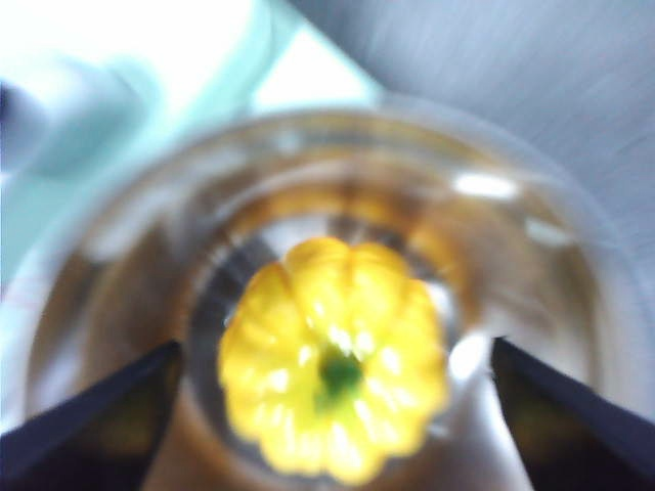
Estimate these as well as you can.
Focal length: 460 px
Q1. Give me the range from the camera to point (494, 405).
A) 22.8 centimetres B) 49.3 centimetres
A1. A

Q2. Range to the pumpkin at pixel (336, 394)?
A) 23.6 centimetres B) 8.6 centimetres C) 14.3 centimetres D) 39.0 centimetres
A2. C

Q3. Distance, point (297, 449) to the pumpkin at pixel (336, 394)? I need it in cm.
A3. 2.4 centimetres

Q4. Report the depth value at point (627, 28).
A) 42.9 centimetres B) 24.3 centimetres C) 13.7 centimetres
A4. B

Q5. For this image, is point (553, 123) less than 40 centimetres away from the camera?
A) Yes B) No
A5. A

Q6. How far from the camera would you say point (297, 449) is?
A) 14.8 centimetres B) 30.9 centimetres
A6. A

Q7. Check which of point (141, 406) and point (161, 459) is farther from the camera.
A) point (141, 406) B) point (161, 459)
A7. B

